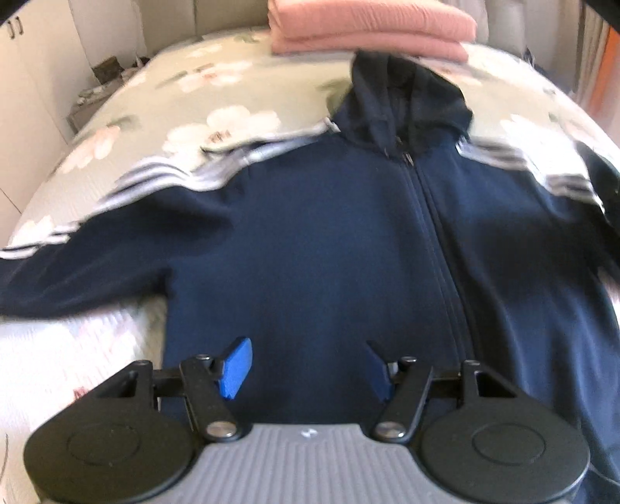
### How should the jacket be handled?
Grip the fabric gently and keep the zipper from snagging.

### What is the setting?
A bedroom

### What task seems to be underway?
Folding clothes

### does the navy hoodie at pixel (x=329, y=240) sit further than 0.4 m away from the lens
no

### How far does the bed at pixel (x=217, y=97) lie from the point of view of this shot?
As far as I can tell, the bed at pixel (x=217, y=97) is 0.487 m from the camera.

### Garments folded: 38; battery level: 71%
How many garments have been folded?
38 garments have been folded.

